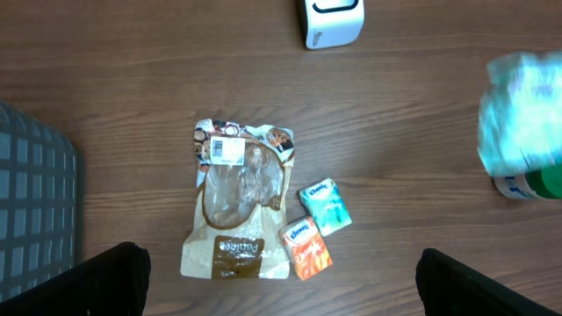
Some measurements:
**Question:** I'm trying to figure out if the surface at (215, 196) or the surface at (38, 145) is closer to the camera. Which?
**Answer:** the surface at (38, 145)

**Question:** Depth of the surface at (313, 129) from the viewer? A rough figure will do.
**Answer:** roughly 0.46m

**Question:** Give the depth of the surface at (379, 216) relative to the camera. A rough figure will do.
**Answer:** roughly 0.45m

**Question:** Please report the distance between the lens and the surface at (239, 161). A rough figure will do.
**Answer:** roughly 0.41m

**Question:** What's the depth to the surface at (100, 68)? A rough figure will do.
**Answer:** roughly 0.45m

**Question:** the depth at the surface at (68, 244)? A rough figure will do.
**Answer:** roughly 0.36m

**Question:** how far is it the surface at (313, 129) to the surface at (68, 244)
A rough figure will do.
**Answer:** roughly 0.37m

